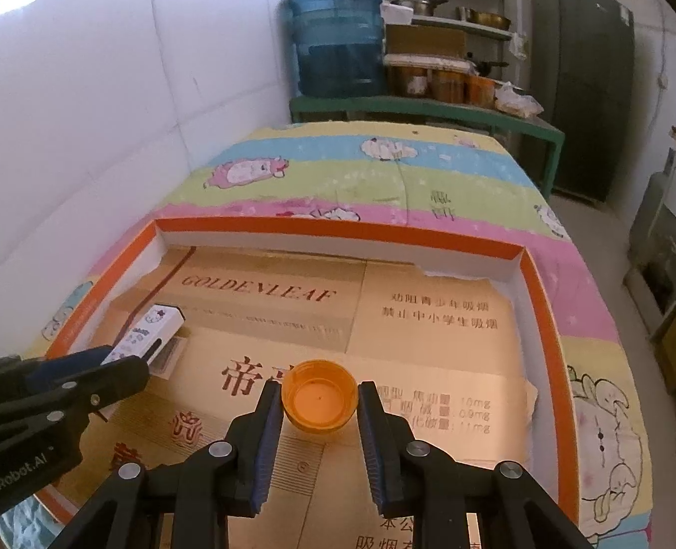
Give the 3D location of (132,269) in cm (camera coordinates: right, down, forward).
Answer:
(-16.8, -0.9, 21.3)

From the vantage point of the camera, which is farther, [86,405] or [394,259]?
[394,259]

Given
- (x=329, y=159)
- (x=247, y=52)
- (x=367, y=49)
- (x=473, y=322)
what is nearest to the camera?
(x=473, y=322)

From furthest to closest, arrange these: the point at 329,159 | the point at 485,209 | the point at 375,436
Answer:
1. the point at 329,159
2. the point at 485,209
3. the point at 375,436

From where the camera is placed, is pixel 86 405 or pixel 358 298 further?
pixel 358 298

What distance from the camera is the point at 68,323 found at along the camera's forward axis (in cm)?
14.9

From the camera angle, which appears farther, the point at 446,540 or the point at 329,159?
the point at 329,159

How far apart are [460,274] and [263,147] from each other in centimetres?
39.8

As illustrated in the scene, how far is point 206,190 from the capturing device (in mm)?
352

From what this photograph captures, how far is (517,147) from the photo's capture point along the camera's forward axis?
177.4 centimetres

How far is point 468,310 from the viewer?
0.181m

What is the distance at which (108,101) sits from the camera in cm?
24.4

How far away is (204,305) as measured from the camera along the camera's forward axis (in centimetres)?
19.5

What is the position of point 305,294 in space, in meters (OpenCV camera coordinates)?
(-0.021, 0.013, 0.199)

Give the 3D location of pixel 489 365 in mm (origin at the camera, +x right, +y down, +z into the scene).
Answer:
(85, 48, 151)

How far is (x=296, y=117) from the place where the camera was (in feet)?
2.725

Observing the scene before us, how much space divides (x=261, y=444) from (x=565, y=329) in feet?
0.680

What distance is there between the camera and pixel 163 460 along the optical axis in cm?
11.4

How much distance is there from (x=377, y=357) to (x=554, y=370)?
0.096 m

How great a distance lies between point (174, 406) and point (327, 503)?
94 millimetres

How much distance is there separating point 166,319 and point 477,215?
0.280 meters

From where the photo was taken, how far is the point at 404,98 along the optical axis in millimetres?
774

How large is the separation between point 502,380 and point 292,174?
0.316 metres
